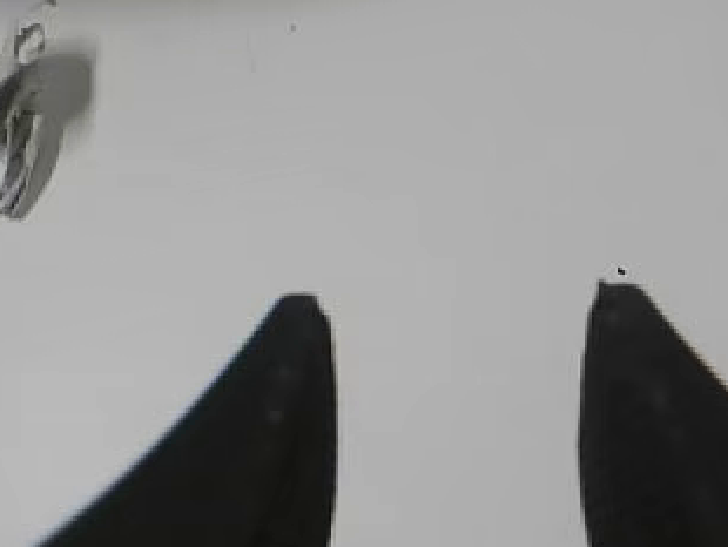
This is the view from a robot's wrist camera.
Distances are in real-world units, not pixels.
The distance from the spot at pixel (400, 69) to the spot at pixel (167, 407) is 0.153m.
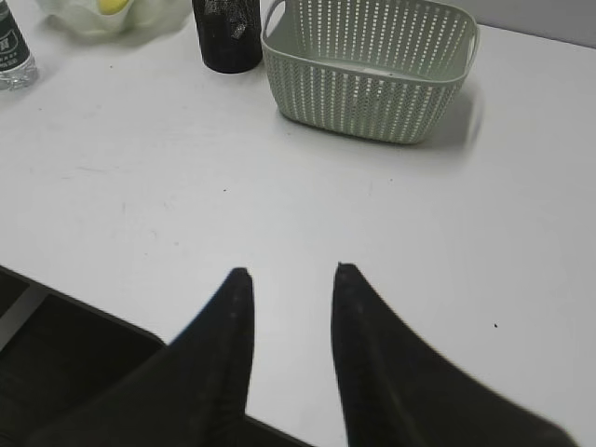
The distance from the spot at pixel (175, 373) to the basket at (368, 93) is 0.388m.
